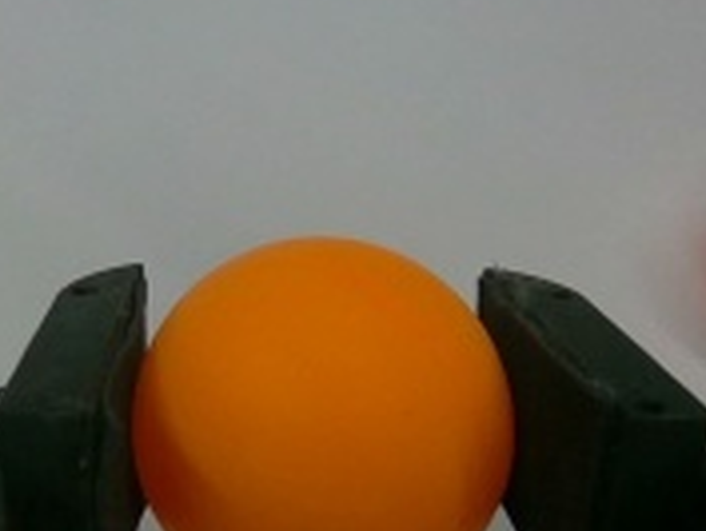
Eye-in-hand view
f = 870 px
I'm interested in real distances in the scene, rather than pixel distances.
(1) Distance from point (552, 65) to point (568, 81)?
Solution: The segment joining point (568, 81) and point (552, 65) has a length of 0.006 m.
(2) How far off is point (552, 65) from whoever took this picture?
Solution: Along the camera's viewing axis, point (552, 65) is 0.226 m out.
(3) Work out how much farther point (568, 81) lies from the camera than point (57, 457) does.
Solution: Compared with point (57, 457), point (568, 81) is farther from the lens by 0.155 m.
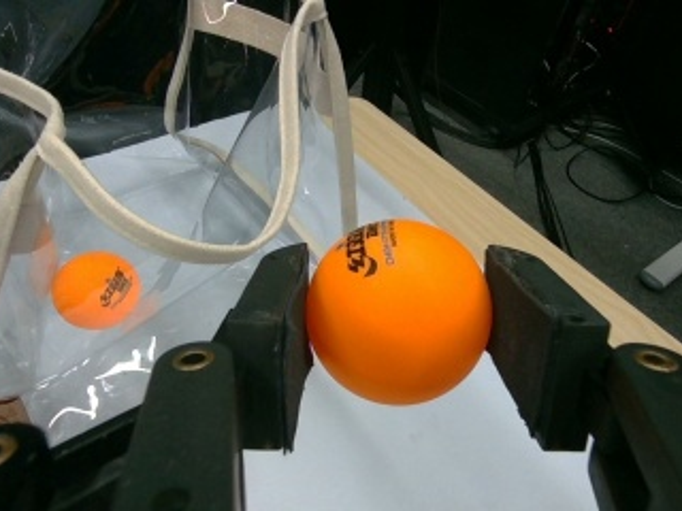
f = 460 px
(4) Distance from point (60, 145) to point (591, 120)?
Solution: The segment joining point (591, 120) and point (60, 145) has a length of 1.957 m.
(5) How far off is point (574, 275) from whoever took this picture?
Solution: Along the camera's viewing axis, point (574, 275) is 0.412 m out.
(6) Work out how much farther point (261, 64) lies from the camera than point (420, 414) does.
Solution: Compared with point (420, 414), point (261, 64) is farther from the lens by 0.082 m.
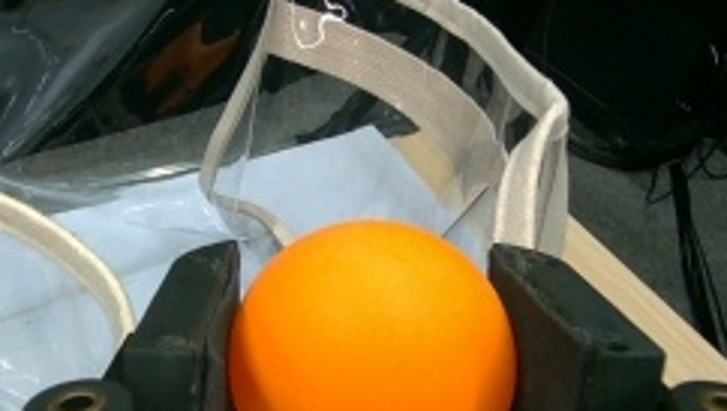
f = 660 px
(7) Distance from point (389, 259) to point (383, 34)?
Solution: The segment joining point (383, 34) and point (389, 259) has a length of 0.227 m.
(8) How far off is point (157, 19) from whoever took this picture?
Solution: Along the camera's viewing axis, point (157, 19) is 0.282 m out.
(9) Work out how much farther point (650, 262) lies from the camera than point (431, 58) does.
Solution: Compared with point (431, 58), point (650, 262) is farther from the lens by 1.101 m.
